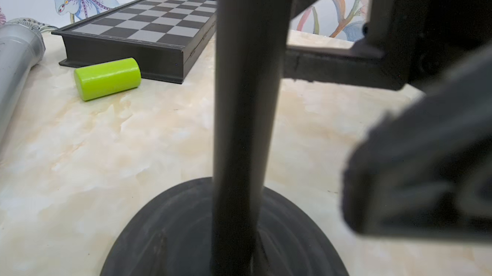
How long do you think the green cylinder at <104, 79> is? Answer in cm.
I'd say 5.9 cm.
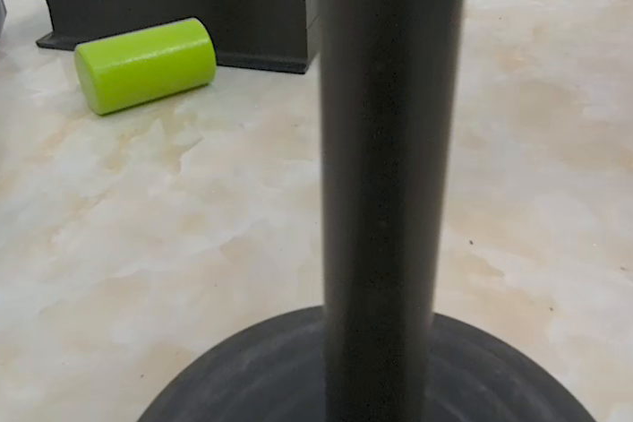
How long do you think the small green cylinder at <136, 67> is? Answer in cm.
I'd say 6.1 cm.
